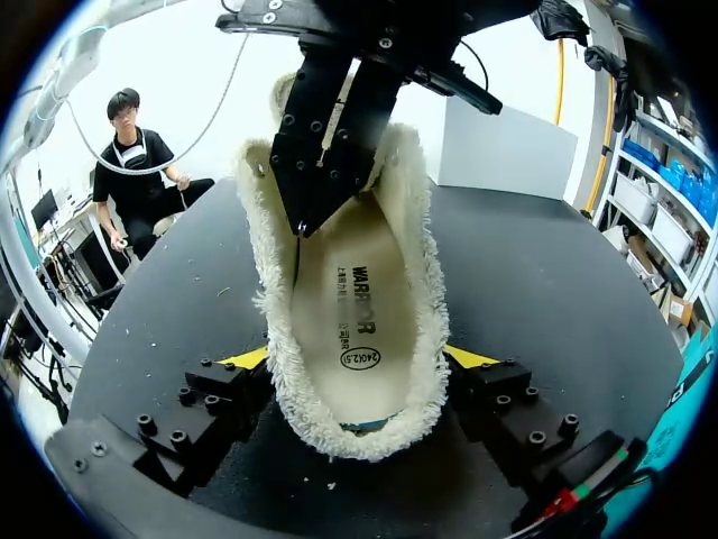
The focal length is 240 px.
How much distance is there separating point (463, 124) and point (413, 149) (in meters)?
0.24

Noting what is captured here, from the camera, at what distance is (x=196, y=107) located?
42.32 inches

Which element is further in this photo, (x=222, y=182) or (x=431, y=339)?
(x=222, y=182)

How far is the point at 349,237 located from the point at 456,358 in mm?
92

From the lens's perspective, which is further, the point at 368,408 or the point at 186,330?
the point at 186,330

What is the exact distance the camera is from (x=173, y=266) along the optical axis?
0.18m

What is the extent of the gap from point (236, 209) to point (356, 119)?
237 mm

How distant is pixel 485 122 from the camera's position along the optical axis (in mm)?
253

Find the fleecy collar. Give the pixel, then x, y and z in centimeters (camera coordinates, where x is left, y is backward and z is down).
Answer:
(424, 387), at (-2.2, -7.2, 4.1)

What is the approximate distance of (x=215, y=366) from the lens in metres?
0.07

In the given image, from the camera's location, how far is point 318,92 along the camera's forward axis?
0.08 m

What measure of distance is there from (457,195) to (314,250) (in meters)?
0.23

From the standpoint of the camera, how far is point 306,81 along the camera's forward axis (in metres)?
0.08

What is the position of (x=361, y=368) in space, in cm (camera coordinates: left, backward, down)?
(-0.1, -9.6, 4.4)

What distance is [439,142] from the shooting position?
0.957ft

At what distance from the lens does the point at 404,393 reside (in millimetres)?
85

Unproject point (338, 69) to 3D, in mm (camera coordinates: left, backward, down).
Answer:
(9, -74, -84)

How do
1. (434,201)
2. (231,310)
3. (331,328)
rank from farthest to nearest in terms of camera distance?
(434,201), (231,310), (331,328)
